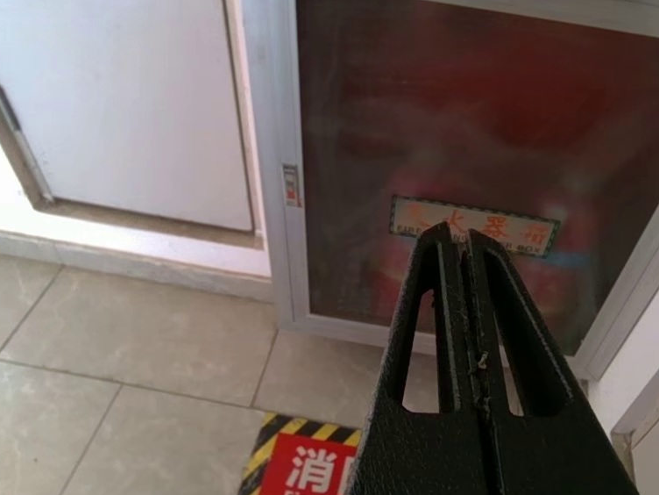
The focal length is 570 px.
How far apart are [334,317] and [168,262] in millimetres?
500

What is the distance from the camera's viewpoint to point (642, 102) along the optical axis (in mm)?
655

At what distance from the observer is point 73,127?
1.231 metres

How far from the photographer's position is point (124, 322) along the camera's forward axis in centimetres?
139.8

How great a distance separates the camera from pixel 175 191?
4.225 ft

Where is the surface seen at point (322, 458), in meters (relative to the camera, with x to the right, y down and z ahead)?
(-0.011, 0.421, 1.143)

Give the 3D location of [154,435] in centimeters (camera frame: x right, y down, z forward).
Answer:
(-34.9, 38.2, 120.6)

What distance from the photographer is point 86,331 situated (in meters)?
1.378

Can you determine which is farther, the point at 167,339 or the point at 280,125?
the point at 167,339

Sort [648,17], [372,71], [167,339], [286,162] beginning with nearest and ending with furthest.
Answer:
1. [648,17]
2. [372,71]
3. [286,162]
4. [167,339]

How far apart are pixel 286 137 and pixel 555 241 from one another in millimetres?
435

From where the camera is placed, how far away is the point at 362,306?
1.085 meters

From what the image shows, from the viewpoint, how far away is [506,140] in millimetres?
746

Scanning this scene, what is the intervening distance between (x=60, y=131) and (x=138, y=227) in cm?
25.2

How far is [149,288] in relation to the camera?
146.2cm

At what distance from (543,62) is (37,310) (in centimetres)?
125.3

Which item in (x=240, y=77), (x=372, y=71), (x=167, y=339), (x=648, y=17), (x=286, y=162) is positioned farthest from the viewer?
(x=167, y=339)

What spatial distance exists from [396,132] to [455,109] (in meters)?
0.091

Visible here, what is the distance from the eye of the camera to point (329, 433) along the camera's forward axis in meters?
1.178

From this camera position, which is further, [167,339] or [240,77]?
[167,339]

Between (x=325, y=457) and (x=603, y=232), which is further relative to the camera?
(x=325, y=457)

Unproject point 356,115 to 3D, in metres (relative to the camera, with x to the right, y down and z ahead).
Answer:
(0.039, -0.181, 0.786)

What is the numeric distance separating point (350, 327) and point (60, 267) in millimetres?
798
